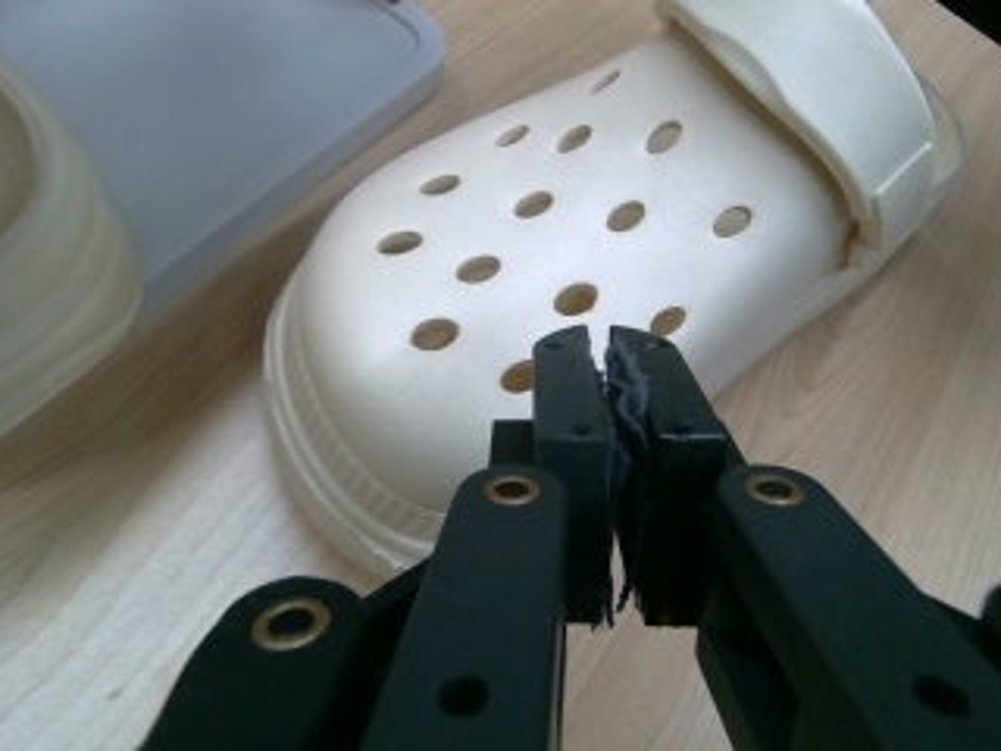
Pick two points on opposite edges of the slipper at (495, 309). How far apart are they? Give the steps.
Real span ≈ 17.8 cm
Edge pixels: (274, 440), (907, 67)
Span in the image = √((907 − 274)² + (440 − 67)²) = 735 px
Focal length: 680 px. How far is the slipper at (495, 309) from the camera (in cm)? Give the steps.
Depth = focal length × real span ÷ span in the image = 680 × 17.8 ÷ 735 = 16.5 cm
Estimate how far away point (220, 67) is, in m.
0.218
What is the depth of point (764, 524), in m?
0.066
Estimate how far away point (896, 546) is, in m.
0.216
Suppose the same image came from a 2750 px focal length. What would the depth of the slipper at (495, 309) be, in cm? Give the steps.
Depth = focal length × real span ÷ span in the image = 2750 × 17.8 ÷ 735 = 66.6 cm
